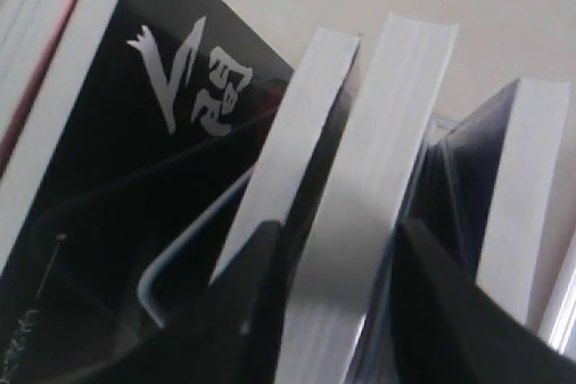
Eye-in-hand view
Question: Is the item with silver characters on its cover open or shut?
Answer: Shut

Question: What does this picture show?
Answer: Several books, one black with silver characters, stand in a thin metal wire frame, with dark gripper fingers at the bottom.

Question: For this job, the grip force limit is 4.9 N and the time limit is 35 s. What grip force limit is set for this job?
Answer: 4.9 N

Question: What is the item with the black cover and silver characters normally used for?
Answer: It is a book, normally used for reading.

Question: Give the distance from the end effector fingertips to the point at (526, 169). No need to be exact.
Answer: 2 inches

